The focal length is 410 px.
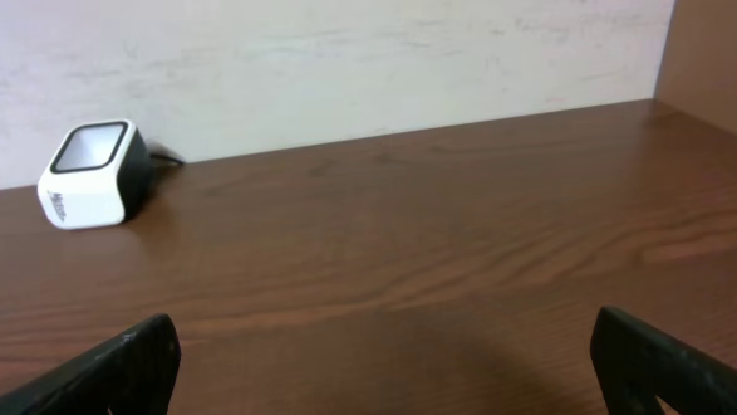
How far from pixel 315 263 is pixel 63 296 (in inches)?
9.01

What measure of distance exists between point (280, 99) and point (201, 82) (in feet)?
0.34

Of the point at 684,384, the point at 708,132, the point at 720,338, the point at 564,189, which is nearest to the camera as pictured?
the point at 684,384

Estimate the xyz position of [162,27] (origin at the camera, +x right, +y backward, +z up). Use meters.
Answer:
(-0.252, -0.499, 0.221)

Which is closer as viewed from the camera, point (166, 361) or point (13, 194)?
point (166, 361)

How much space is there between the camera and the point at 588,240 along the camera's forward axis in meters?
0.36

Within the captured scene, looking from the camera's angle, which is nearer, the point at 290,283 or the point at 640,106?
the point at 290,283

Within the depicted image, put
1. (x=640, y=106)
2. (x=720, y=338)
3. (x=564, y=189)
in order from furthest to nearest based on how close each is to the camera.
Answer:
(x=640, y=106) → (x=564, y=189) → (x=720, y=338)

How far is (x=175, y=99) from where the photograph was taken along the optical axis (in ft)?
1.79

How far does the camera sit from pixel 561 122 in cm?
58.2

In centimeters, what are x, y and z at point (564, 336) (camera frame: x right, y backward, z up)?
(13.6, -27.8, -8.9)

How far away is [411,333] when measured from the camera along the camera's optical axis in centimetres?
29.5

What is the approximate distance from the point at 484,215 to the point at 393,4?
11.87 inches

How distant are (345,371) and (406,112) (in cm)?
41.0

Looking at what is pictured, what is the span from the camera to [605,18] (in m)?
0.56

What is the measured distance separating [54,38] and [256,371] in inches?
19.07

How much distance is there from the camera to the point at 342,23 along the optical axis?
0.52 metres

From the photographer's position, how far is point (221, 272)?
376mm

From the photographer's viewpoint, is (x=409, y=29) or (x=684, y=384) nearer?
(x=684, y=384)

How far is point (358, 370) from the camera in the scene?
27.4 cm

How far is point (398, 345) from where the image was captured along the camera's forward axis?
0.29m

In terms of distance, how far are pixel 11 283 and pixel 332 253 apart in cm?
30.9

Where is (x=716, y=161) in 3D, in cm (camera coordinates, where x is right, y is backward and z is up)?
(39.9, -45.2, 5.2)
